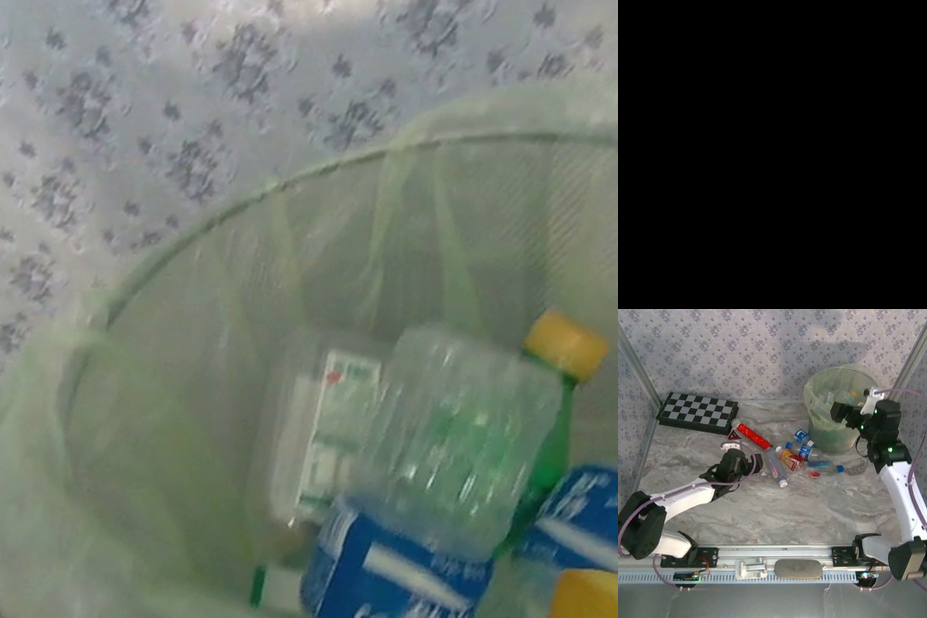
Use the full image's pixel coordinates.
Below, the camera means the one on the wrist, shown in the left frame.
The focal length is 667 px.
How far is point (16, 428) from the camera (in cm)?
21.9
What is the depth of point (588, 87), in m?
0.264
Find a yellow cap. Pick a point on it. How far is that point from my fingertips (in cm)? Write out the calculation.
Where the fingertips would meet: pixel (222, 608), depth ≈ 9.3 cm
Yellow cap: pixel (565, 345), depth ≈ 27.5 cm
Ahead = object depth - fingertip depth = 27.5 - 9.3 = 18.2 cm
Right of the fingertips ≈ 14.5 cm
Down from the fingertips ≈ -4.0 cm
Distance = sqrt(ahead^2 + right^2 + down^2) = sqrt(18.2^2 + 14.5^2 + (-4.0)^2) = 23.6 cm
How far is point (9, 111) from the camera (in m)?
0.470
